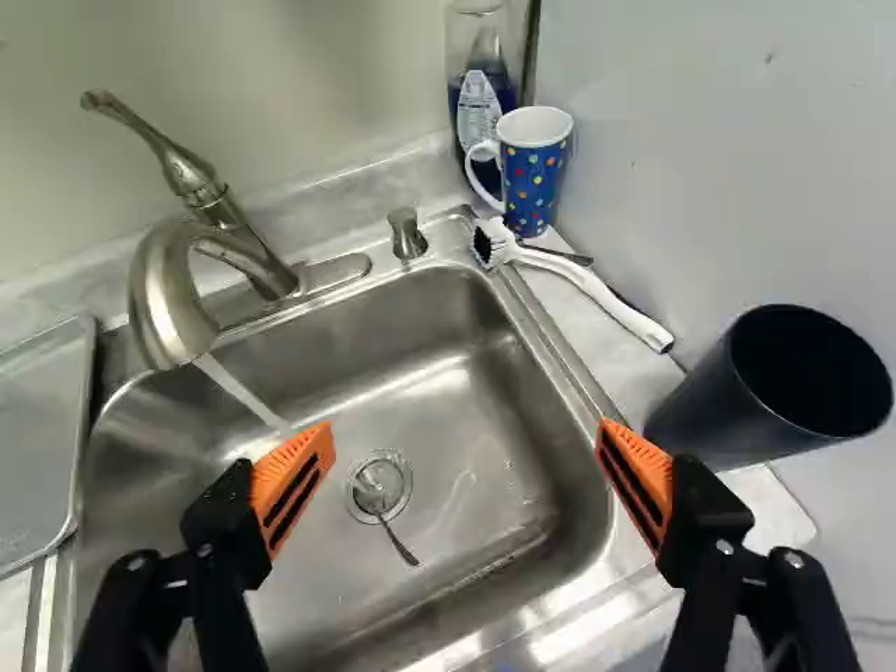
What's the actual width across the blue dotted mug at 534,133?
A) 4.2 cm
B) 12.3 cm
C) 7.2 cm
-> B
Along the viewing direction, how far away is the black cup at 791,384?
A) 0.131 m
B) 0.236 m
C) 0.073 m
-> B
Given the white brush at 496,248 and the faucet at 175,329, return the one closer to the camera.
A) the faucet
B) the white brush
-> A
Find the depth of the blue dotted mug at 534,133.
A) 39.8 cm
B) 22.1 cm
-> A
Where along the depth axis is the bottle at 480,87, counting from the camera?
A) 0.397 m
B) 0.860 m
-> A
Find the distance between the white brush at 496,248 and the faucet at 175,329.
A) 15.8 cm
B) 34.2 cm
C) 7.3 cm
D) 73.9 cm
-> B
